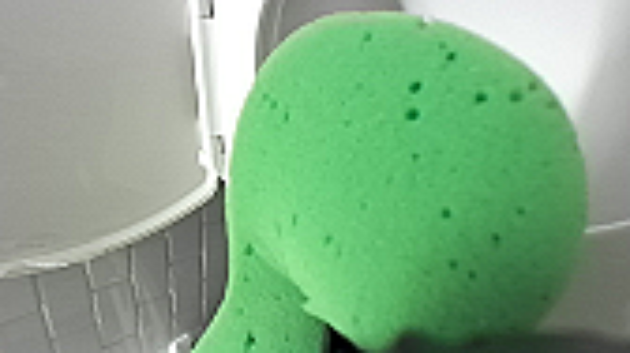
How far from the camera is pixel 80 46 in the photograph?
317mm

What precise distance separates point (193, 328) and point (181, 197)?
2.132ft

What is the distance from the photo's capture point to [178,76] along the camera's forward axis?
14.48 inches

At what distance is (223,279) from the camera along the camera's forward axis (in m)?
0.912

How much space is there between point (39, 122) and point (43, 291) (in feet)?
1.570

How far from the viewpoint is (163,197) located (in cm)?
38.9

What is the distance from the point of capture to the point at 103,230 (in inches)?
14.27

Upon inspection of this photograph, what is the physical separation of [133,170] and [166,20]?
16.8 centimetres

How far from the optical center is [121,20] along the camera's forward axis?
1.085ft

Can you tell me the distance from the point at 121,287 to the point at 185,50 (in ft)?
1.934

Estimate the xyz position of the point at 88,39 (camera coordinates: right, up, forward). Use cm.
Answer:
(-21.4, 13.7, 31.9)

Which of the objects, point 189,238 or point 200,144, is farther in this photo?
point 189,238

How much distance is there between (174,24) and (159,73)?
0.181 ft

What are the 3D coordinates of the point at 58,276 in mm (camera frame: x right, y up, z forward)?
(-480, -187, 629)

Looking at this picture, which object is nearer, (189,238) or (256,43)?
(256,43)

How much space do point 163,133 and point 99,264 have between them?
18.11 inches

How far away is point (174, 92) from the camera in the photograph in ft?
1.213

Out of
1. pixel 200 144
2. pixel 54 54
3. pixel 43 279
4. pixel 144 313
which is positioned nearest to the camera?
pixel 54 54

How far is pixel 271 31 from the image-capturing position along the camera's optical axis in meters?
0.333

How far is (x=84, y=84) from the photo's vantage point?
1.065 feet

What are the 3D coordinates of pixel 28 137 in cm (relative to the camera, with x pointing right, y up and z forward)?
(-26.5, 4.0, 31.0)

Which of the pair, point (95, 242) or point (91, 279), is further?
point (91, 279)

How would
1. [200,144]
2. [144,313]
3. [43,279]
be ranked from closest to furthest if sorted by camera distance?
1. [200,144]
2. [43,279]
3. [144,313]
